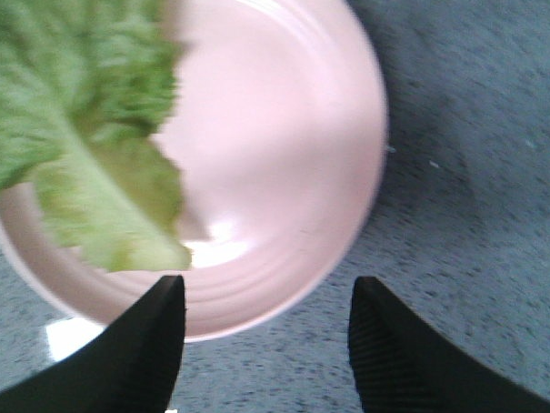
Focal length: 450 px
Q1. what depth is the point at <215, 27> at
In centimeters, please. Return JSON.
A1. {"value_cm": 22.6}

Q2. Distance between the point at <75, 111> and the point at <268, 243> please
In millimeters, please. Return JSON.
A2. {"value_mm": 113}

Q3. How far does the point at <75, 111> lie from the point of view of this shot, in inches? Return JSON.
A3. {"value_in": 8.4}

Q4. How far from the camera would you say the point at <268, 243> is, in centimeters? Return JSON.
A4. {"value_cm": 23.1}

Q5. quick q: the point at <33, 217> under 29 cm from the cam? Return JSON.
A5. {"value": true}

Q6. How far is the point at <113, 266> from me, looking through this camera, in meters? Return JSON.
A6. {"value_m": 0.214}

